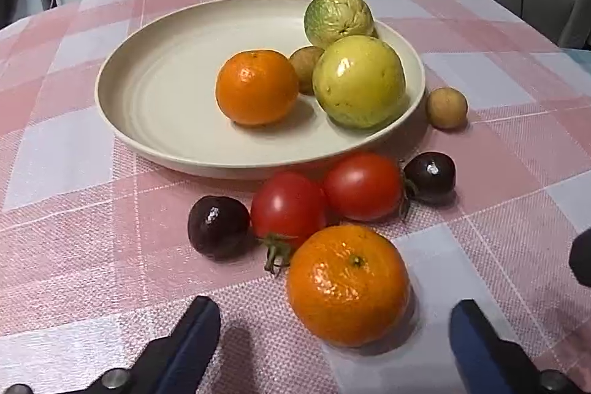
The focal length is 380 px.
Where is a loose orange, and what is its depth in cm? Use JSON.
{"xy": [347, 286], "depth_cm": 11.4}
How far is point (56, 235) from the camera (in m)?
0.145
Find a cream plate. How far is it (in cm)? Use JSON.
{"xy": [148, 106], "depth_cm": 20.3}
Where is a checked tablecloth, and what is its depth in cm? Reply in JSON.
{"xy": [36, 161], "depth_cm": 17.3}
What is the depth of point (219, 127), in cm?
19.7
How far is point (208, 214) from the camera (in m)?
0.138
